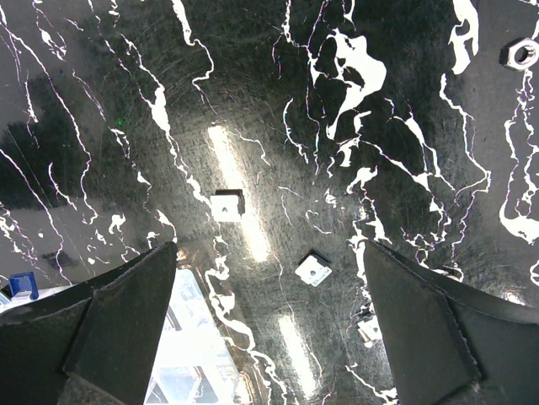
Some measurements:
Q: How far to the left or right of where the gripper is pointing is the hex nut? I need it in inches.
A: right by 4.7 inches
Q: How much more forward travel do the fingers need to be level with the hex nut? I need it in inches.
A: 3.1 inches
